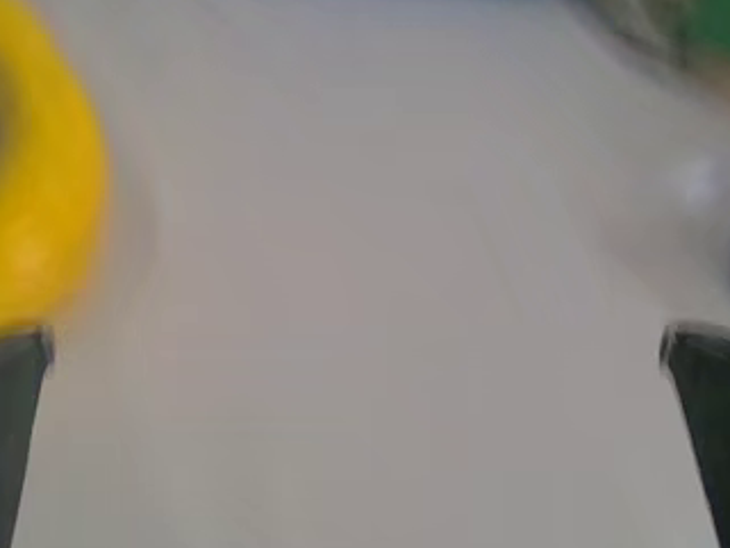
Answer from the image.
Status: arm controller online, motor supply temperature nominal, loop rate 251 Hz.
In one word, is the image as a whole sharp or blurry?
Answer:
Blurry
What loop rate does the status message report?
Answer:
The reported loop rate is 251 Hz.
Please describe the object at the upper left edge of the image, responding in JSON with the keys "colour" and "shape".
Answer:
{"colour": "yellow", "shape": "rounded"}
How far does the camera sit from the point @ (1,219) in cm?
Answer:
19.6 cm
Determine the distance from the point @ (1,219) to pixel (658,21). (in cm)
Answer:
47.2 cm
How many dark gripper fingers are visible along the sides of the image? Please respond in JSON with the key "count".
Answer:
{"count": 2}
